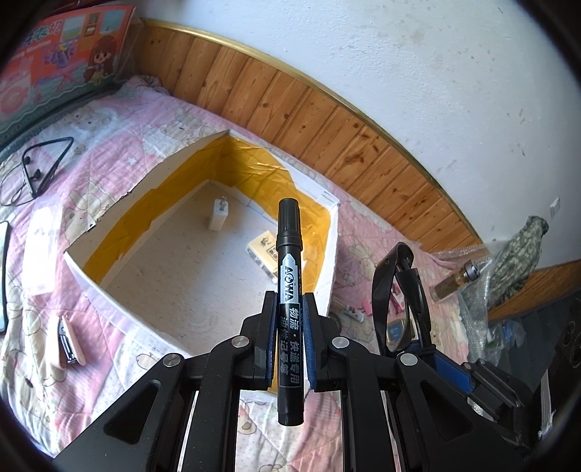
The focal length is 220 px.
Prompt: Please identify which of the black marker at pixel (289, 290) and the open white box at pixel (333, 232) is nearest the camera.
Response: the black marker

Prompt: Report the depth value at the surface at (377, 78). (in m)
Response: around 0.412 m

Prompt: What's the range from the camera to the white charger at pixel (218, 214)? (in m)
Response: around 0.303 m

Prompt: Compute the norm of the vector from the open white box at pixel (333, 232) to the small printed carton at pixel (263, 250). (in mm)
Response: around 104 mm

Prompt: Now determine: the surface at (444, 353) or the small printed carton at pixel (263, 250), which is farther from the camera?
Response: the surface at (444, 353)

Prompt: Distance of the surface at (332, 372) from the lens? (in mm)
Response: around 68 mm

